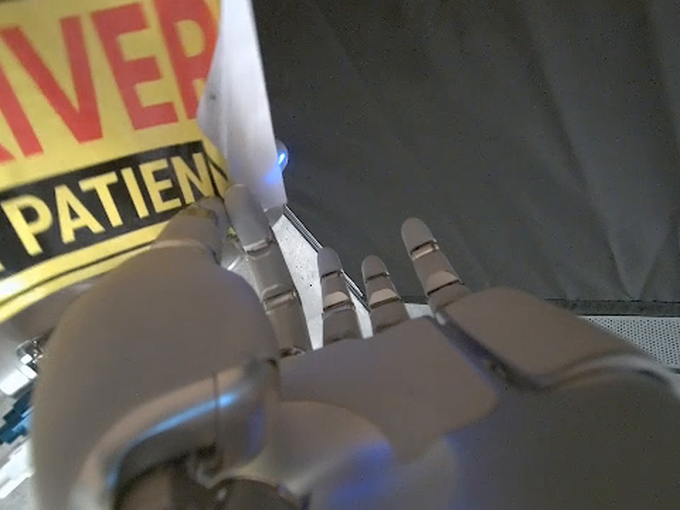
Under 60 cm from the camera, point column 352, row 230? Yes or no? -> No.
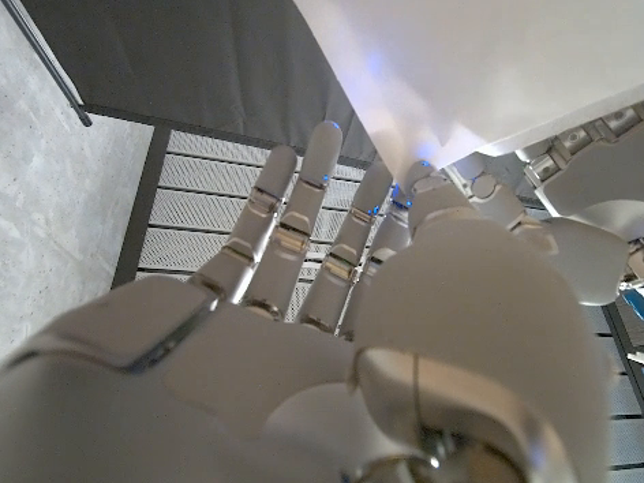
Under 32 cm from the camera, point column 236, row 86? Yes or no? -> No.
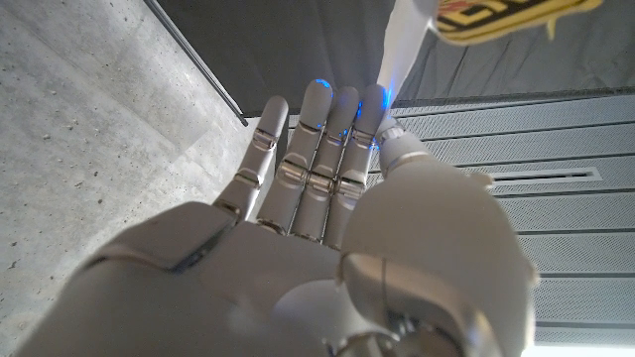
Under 46 cm from the camera, point column 232, row 50? Yes or no? -> No.
